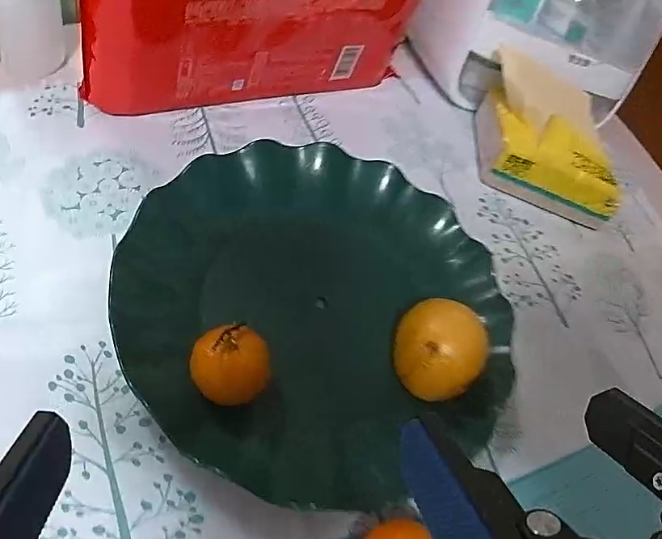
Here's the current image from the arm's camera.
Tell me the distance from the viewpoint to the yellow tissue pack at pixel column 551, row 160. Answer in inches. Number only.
15.2

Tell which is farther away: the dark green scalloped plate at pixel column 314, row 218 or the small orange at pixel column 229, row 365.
dark green scalloped plate

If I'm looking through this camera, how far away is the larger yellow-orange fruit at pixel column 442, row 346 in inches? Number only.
9.8

